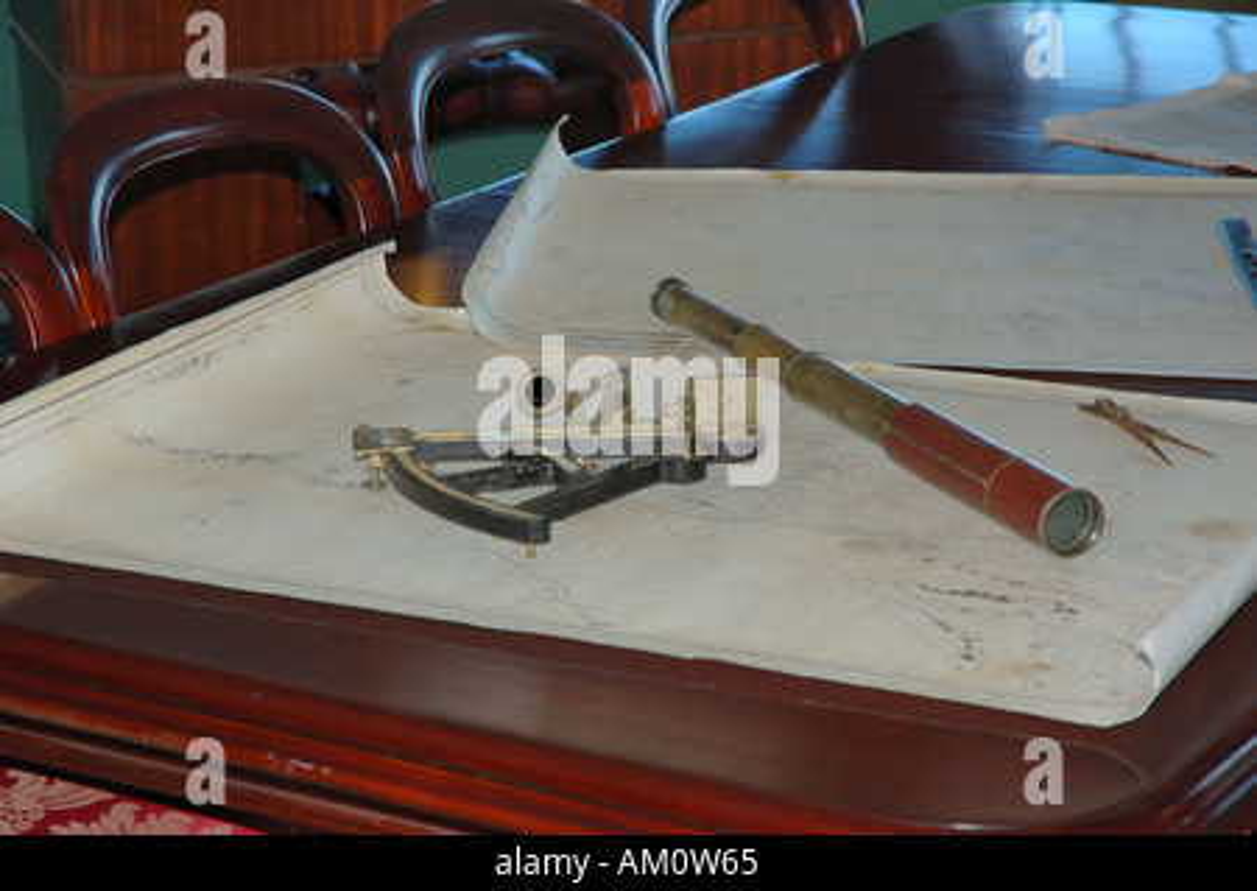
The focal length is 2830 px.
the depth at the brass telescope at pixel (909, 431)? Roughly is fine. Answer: The brass telescope at pixel (909, 431) has a depth from the camera of 2.2 m.
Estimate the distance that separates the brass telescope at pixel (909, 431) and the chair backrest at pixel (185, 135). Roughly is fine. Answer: A string stretched from the brass telescope at pixel (909, 431) to the chair backrest at pixel (185, 135) would measure 1.3 m.
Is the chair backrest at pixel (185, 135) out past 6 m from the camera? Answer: No
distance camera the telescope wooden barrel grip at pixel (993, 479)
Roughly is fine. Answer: The image puts the telescope wooden barrel grip at pixel (993, 479) at a depth of 2.1 m.
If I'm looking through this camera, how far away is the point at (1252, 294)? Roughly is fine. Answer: Seen from the camera, the point at (1252, 294) lies at a depth of 2.8 m.
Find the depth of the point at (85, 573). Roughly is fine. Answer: The point at (85, 573) lies at roughly 2.1 m from the camera.
